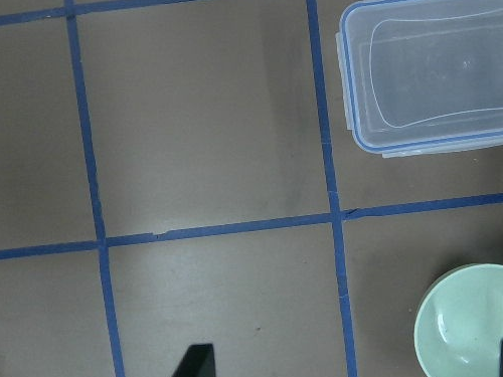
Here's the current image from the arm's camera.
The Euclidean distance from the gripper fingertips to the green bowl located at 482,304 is 14 in.
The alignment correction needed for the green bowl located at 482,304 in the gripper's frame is 6 in to the right and 4 in down.
